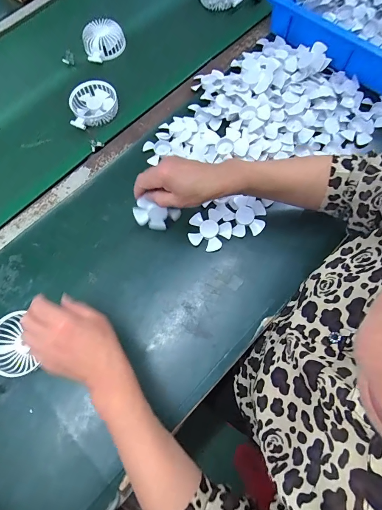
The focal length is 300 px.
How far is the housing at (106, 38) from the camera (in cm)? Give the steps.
Edges: (102, 18), (102, 63)
True size: about 9.9 cm
Size in pixels = 63 - 18 = 45 px
Distance from the camera = focal length * true size / size in pixels = 300 * 9.9 / 45 = 66.0 cm
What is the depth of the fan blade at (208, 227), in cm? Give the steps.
Edges: (187, 234), (231, 234)
True size: about 7.5 cm
Size in pixels = 231 - 187 = 44 px
Distance from the camera = focal length * true size / size in pixels = 300 * 7.5 / 44 = 51.1 cm
